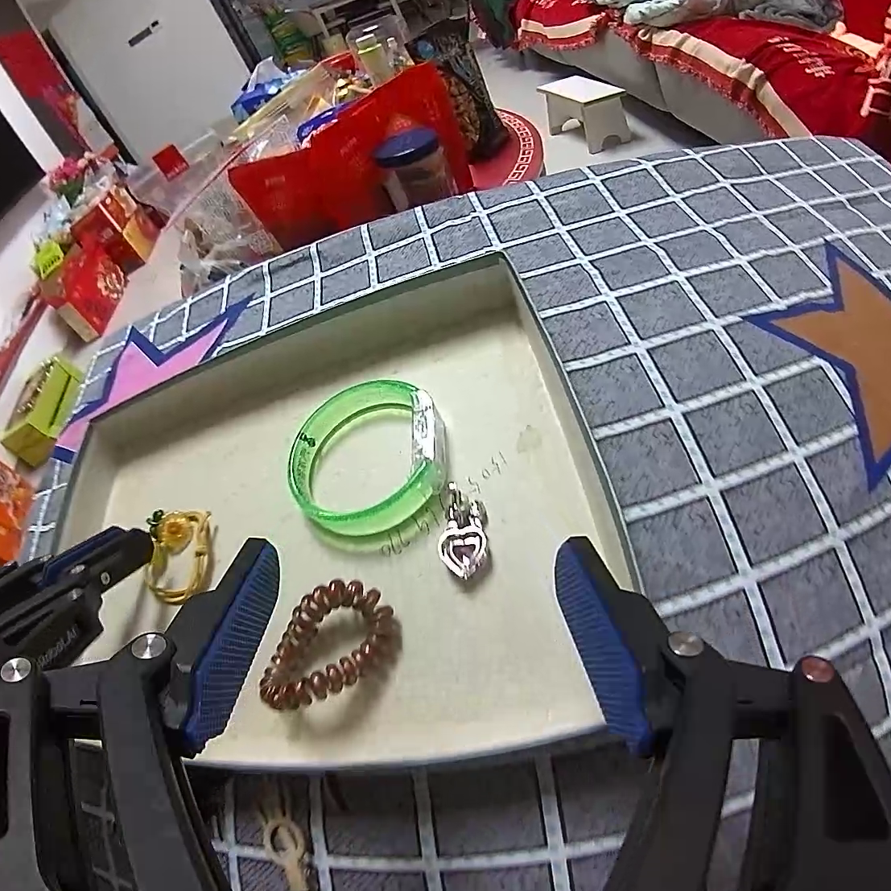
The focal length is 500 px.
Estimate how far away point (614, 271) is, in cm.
25.0
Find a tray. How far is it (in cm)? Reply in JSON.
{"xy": [488, 675], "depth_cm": 15.6}
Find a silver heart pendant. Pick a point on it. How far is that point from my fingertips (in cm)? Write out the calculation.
Where the fingertips would meet: at (418, 558), depth ≈ 12.9 cm
Silver heart pendant: at (461, 548), depth ≈ 18.4 cm
Forward = object depth - fingertip depth = 18.4 - 12.9 = 5.5 cm
Right of the fingertips ≈ 1.7 cm
Down from the fingertips ≈ 1.2 cm
Total distance = √(forward² + right² + down²) = √(5.5² + 1.7² + 1.2²) = 5.9 cm
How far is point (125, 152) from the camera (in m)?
3.534
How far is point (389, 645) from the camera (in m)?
0.173
